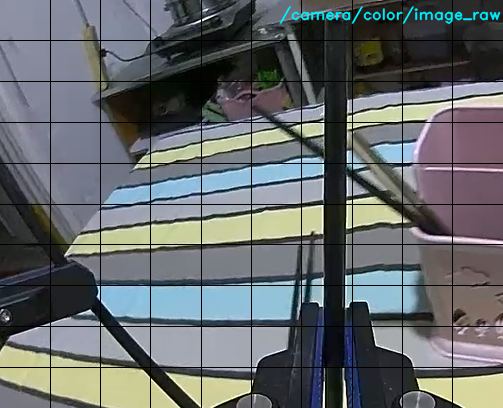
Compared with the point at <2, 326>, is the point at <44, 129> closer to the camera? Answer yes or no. no
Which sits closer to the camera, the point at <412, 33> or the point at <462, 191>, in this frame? point at <462, 191>
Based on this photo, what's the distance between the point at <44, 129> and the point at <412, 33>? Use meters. 1.299
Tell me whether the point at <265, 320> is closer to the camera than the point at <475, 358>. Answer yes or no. no
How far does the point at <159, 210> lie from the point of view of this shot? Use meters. 0.592
